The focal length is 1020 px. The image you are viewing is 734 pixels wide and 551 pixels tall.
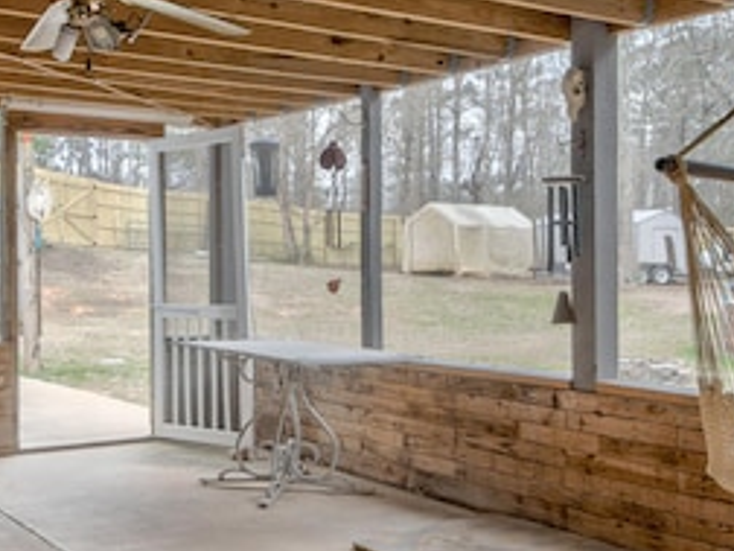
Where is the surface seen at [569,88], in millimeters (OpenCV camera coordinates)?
(893, -827, 4642)

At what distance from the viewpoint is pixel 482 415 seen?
5.07 metres

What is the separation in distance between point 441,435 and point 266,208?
7.39 feet

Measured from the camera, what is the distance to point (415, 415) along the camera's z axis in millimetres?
5504

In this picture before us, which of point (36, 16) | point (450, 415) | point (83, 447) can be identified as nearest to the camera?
point (36, 16)

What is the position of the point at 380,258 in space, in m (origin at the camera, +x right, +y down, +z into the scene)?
(0.07, -0.10, 5.94)

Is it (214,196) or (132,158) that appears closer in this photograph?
(214,196)

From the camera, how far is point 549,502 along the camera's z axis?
4.68 metres

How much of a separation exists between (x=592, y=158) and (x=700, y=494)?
4.92 ft

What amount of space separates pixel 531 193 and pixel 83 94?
290 cm

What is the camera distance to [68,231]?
1097 cm

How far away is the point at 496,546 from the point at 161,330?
340 cm

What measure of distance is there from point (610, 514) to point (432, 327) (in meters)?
1.69

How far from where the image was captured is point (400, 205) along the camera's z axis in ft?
19.6

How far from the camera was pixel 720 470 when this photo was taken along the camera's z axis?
296 centimetres

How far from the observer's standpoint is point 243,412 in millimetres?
6842

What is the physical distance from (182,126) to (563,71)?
123 inches

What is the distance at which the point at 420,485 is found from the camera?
545 centimetres

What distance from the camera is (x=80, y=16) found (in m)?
3.24

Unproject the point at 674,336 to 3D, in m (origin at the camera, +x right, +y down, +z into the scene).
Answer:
(1.39, 0.28, 4.73)

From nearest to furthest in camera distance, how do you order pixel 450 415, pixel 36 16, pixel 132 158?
pixel 36 16, pixel 450 415, pixel 132 158

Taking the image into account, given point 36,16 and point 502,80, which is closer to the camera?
point 36,16

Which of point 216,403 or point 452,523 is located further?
point 216,403
